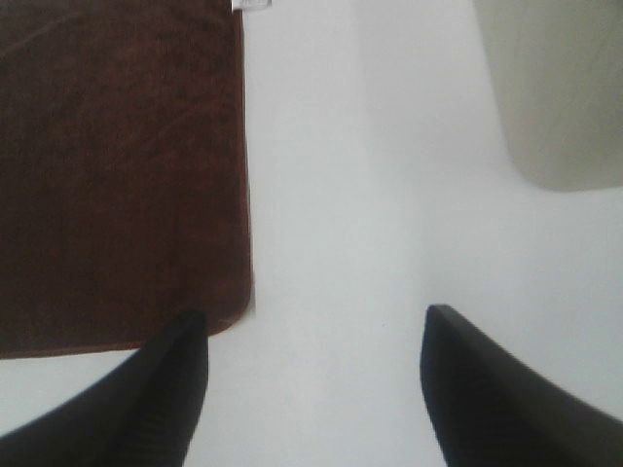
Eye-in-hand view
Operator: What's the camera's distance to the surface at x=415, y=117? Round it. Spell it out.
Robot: thirty-four centimetres
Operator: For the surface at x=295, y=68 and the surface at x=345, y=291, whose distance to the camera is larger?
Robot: the surface at x=295, y=68
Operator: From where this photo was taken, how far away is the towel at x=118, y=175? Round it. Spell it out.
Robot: thirty-six centimetres
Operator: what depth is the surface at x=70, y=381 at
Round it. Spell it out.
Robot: thirty-two centimetres
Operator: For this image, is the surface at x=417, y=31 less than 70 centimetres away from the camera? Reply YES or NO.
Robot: YES
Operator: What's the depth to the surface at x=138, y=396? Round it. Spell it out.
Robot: eight centimetres
